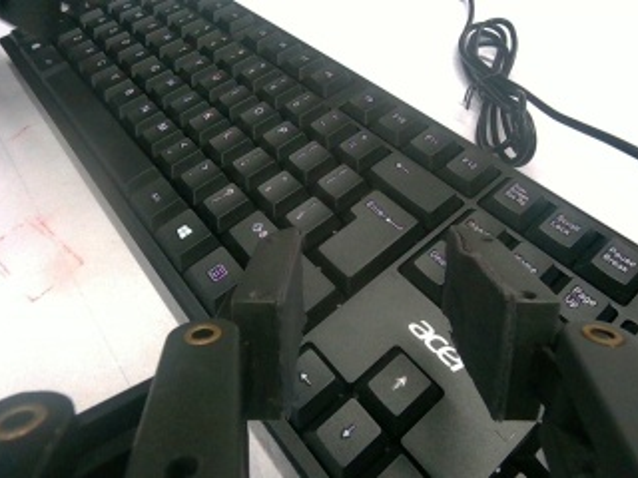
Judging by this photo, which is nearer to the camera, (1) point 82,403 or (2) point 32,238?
(1) point 82,403

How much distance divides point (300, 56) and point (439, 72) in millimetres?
79

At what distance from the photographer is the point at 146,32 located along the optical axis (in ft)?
0.836

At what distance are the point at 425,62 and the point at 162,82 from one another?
0.471ft

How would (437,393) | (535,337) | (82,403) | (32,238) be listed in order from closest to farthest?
(535,337), (437,393), (82,403), (32,238)

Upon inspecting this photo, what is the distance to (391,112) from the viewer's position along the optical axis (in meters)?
0.185

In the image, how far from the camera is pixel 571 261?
138 mm

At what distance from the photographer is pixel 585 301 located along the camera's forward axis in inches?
4.95

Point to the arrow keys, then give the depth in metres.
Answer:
[345,431], 0.114 metres

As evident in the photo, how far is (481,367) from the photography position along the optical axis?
0.080 meters

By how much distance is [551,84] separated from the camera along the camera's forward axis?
0.737ft

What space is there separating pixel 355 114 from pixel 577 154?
10.3 centimetres

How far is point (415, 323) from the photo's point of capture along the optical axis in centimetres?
13.3

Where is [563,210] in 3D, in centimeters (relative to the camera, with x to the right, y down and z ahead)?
(8.5, -1.0, 14.6)

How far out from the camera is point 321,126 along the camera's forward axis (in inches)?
7.22

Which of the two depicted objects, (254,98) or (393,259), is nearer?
(393,259)

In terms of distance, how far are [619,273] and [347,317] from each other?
0.280 feet

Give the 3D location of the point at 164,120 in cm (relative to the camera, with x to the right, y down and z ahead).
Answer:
(-7.0, -5.4, 20.0)
